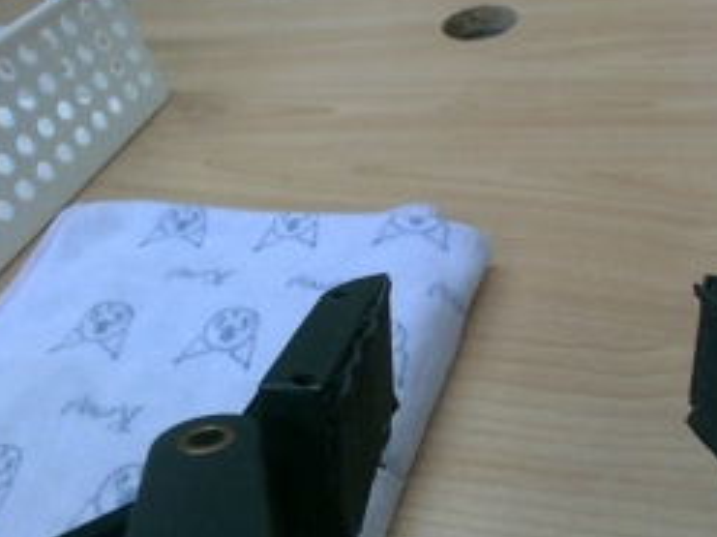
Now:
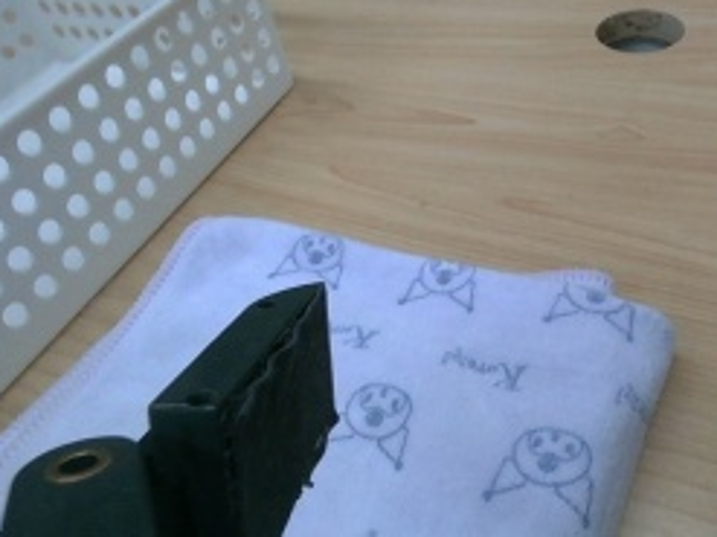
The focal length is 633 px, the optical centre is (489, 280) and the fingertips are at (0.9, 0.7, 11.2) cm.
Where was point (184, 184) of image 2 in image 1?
[65, 187]
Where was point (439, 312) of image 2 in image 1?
[287, 250]
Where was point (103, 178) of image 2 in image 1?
out of view
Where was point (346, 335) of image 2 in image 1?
[205, 277]
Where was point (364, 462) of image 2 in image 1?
[218, 368]
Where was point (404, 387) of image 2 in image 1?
[253, 308]
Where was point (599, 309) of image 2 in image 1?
[419, 229]
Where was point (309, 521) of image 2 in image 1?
[169, 416]
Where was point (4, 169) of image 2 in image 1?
out of view
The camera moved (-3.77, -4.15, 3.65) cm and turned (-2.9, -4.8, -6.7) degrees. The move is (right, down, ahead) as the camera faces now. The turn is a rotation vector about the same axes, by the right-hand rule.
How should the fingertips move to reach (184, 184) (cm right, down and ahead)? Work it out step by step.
In image 1: (65, 187)
Lens distortion: small
With the camera's turn undone = (65, 187) rotated by (2.9, 4.8, 6.7) degrees = (149, 115)
Parallax in y = 115 − 184 = -69 px
Pixels from centre = 115 − 280 = -165 px
Depth = (focal length × move down − pixels from centre × move ahead) ÷ parallax = (633 × (-4.15) − (-165) × 3.65) ÷ (-69) = (-2626.95 − (-602.25)) ÷ (-69) = -2024.7 ÷ (-69) = 29.3 cm
Right of the camera = (x − centre x) × depth ÷ focal length = (184 − 489) × 29.3 ÷ 633 = -14.1 cm
Down from the camera = (y − centre y) × depth ÷ focal length = (184 − 280) × 29.3 ÷ 633 = -4.4 cm
Offset = (right, down, depth) − fingertips = (-14.1, -4.4, 29.3) − (0.9, 0.7, 11.2) = (-15.0, -5.1, 18.1) cm
Is that point where the fingertips would close? no
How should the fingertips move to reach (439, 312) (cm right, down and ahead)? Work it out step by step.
In image 1: (287, 250)
Lens distortion: small
With the camera's turn undone = (287, 250) rotated by (2.9, 4.8, 6.7) degrees = (350, 199)
Parallax in y = 199 − 312 = -113 px
Pixels from centre = 199 − 280 = -81 px
Depth = (focal length × move down − pixels from centre × move ahead) ÷ parallax = (633 × (-4.15) − (-81) × 3.65) ÷ (-113) = (-2626.95 − (-295.65)) ÷ (-113) = -2331.3 ÷ (-113) = 20.6 cm
Right of the camera = (x − centre x) × depth ÷ focal length = (439 − 489) × 20.6 ÷ 633 = -1.6 cm
Down from the camera = (y − centre y) × depth ÷ focal length = (312 − 280) × 20.6 ÷ 633 = 1.0 cm
Offset = (right, down, depth) − fingertips = (-1.6, 1.0, 20.6) − (0.9, 0.7, 11.2) = (-2.5, 0.3, 9.4) cm
Is that point where the fingertips would close? no
